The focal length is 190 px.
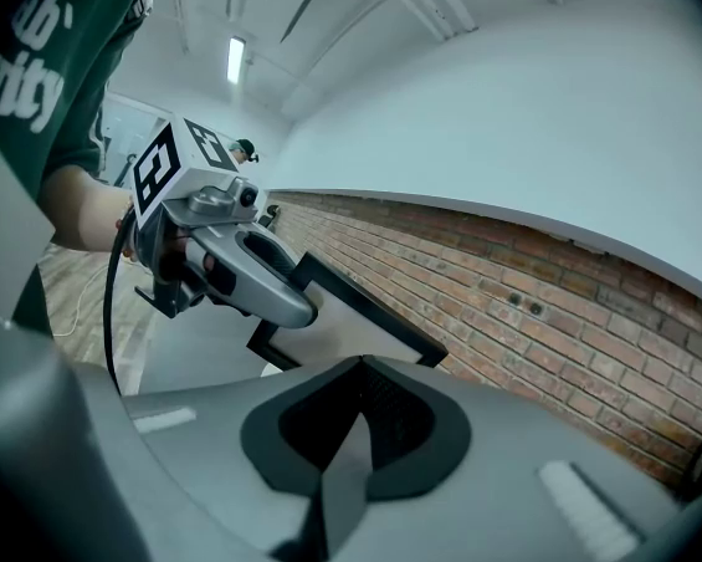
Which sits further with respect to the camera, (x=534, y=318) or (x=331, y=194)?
(x=331, y=194)

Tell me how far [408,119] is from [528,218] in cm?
81.9

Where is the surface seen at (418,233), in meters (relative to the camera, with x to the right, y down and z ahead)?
(0.302, -0.215, 0.799)

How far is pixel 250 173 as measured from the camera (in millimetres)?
3249

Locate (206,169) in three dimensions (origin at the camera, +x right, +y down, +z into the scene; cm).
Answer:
(-10.0, -7.3, 10.0)

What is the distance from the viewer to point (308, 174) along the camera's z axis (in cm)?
164.9

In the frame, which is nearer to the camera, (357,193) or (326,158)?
(357,193)

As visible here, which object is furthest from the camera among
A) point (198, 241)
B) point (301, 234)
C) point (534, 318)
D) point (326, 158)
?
point (301, 234)

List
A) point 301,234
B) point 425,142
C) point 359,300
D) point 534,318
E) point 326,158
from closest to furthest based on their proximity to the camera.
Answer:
point 359,300, point 534,318, point 425,142, point 326,158, point 301,234

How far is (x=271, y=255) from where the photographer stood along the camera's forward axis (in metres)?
0.176

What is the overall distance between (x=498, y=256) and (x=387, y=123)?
1.000 m

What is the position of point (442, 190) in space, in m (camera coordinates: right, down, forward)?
(0.330, -0.324, 0.587)

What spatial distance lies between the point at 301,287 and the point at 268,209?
9.971 ft

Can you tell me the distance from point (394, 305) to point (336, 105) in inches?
93.55

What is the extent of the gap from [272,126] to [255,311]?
4.646m

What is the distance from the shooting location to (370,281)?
3.178 feet

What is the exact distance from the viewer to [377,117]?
1.004 meters

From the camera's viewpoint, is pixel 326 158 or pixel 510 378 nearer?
pixel 510 378

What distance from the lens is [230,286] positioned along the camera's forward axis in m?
0.120

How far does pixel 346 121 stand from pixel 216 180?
1825mm

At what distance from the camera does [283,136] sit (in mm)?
3278

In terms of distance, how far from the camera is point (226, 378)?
1.282 ft

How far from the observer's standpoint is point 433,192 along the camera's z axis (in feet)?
2.028
